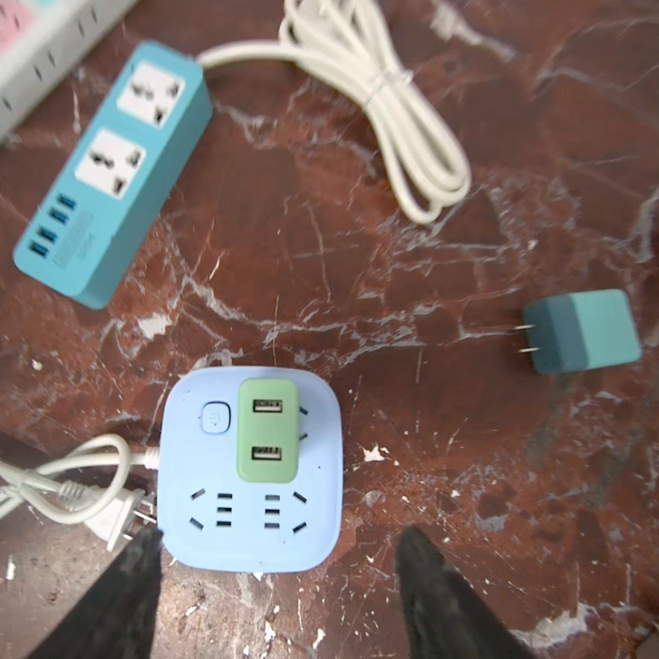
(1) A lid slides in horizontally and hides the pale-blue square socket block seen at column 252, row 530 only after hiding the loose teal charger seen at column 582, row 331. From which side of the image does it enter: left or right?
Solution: right
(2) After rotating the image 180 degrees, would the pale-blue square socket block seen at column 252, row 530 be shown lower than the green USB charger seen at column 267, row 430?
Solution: no
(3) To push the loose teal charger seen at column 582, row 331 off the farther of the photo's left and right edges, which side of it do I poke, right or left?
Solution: right
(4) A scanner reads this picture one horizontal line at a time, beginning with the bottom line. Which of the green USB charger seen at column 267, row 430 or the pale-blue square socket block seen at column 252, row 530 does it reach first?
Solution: the pale-blue square socket block
